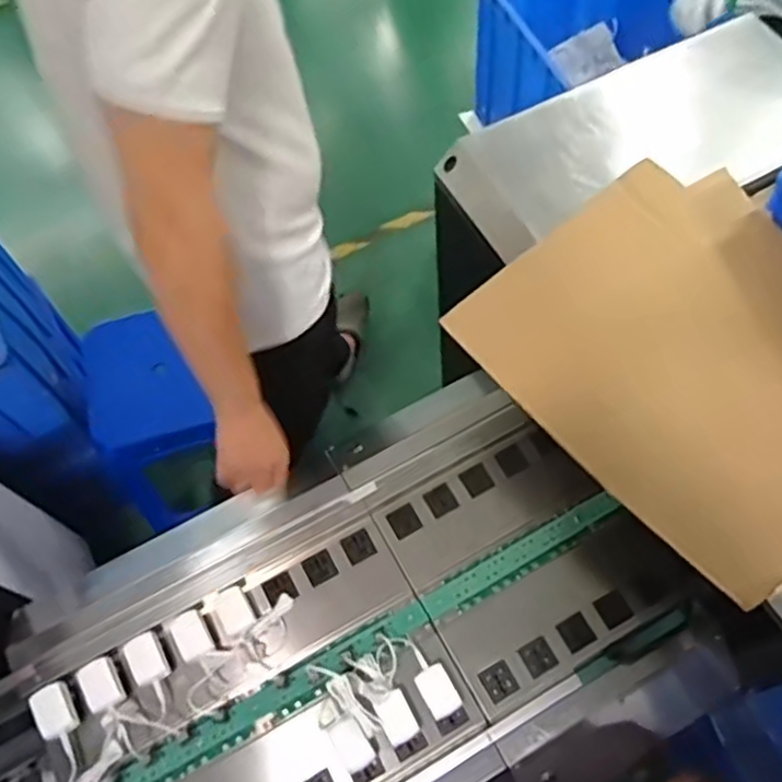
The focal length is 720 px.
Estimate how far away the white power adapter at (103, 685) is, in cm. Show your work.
Endpoints: (91, 661), (111, 708)
Physical size ≈ 6.4 cm
Apparent size = √((111 - 91)² + (708 - 661)²) = 51 px
Depth = focal length × physical size / apparent size = 720 × 6.4 / 51 = 90.4 cm
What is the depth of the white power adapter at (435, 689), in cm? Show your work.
Endpoints: (424, 667), (451, 716)
Physical size ≈ 6.9 cm
Apparent size = √((451 - 424)² + (716 - 667)²) = 56 px
Depth = focal length × physical size / apparent size = 720 × 6.9 / 56 = 88.7 cm
